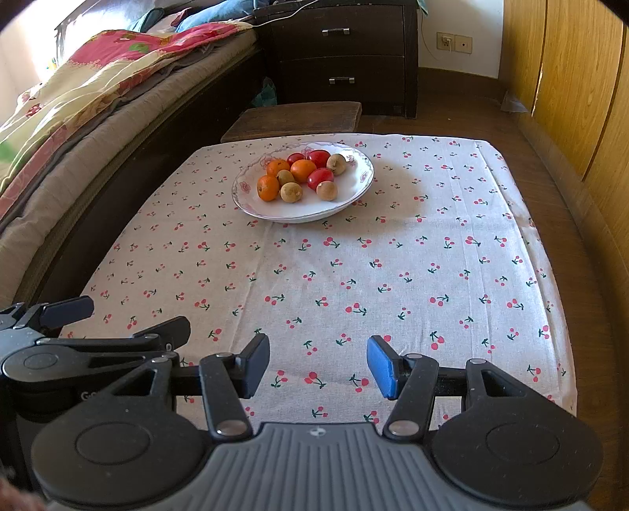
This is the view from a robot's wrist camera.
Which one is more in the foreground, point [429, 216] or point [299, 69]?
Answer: Point [429, 216].
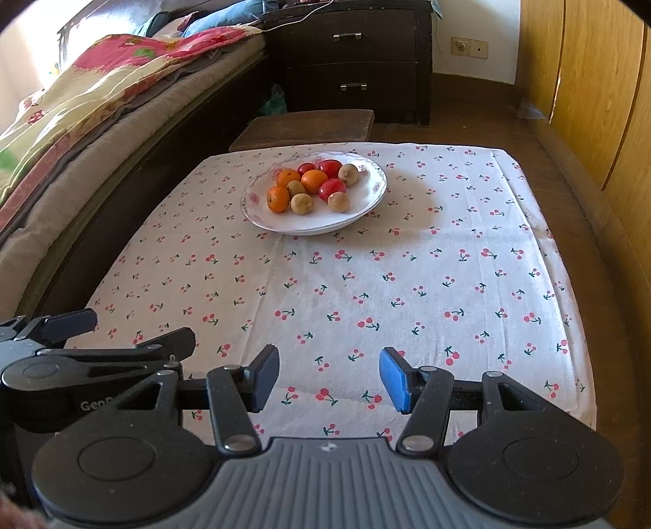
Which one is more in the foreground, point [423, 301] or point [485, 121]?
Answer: Point [423, 301].
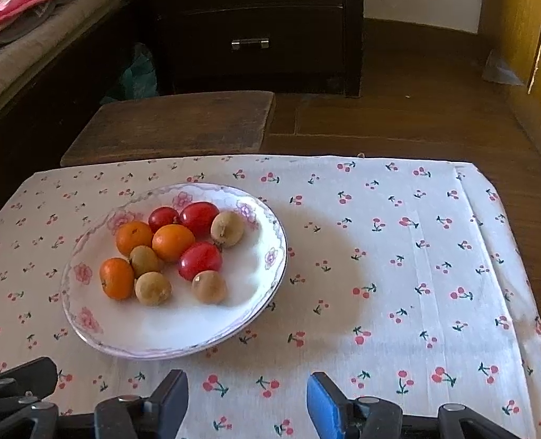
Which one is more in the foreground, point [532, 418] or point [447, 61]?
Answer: Point [532, 418].
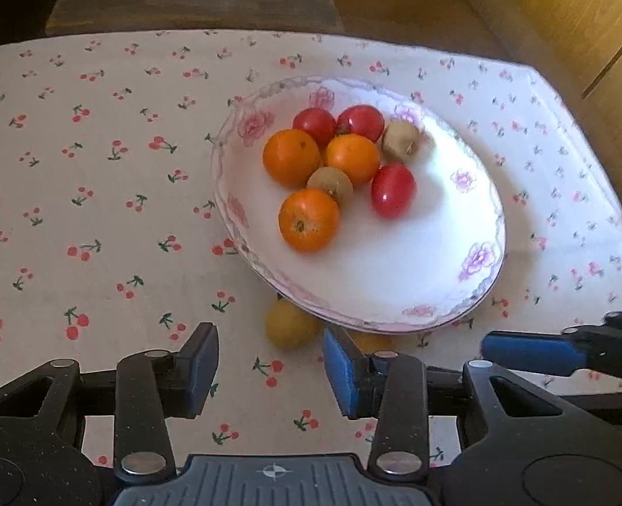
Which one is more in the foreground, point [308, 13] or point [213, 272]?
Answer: Point [213, 272].
